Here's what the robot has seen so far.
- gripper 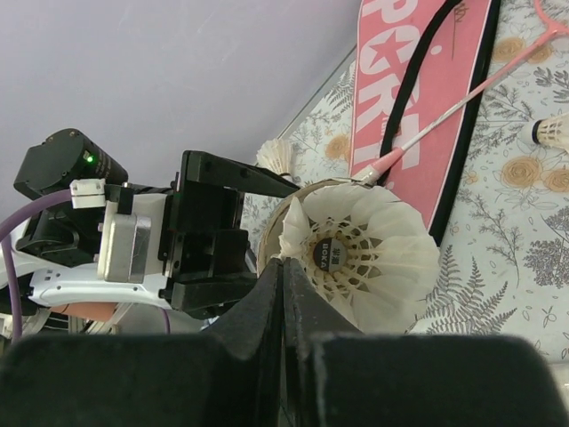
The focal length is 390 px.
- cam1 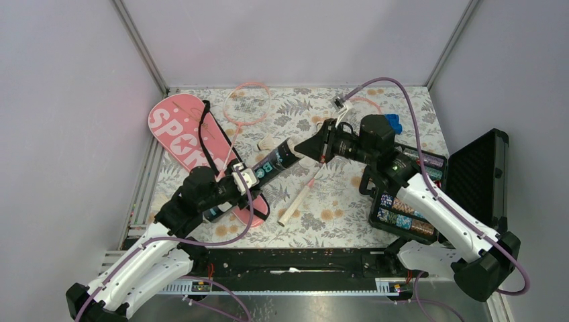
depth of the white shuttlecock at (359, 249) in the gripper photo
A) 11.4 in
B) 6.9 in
B
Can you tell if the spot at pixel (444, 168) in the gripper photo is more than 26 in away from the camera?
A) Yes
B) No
B
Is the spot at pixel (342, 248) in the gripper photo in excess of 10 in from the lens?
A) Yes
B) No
B
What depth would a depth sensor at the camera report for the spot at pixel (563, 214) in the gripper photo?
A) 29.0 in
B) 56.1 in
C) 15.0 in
C
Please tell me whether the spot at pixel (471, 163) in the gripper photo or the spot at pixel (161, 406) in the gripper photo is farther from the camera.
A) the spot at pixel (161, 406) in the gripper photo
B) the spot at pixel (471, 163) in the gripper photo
B
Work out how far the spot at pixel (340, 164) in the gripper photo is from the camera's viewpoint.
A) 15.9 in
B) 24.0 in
B
